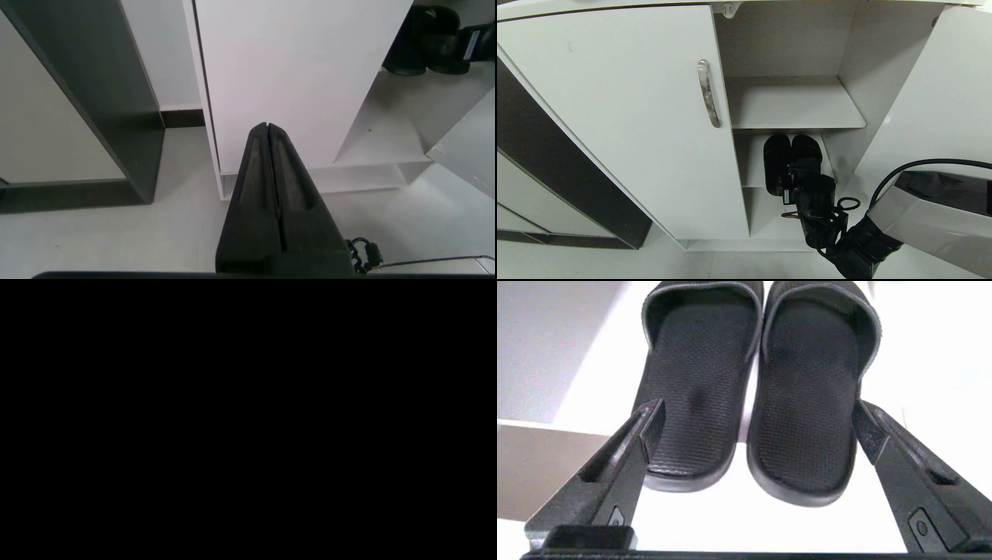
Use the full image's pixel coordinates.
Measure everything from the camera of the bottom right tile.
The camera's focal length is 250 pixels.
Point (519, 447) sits 16cm from the camera.
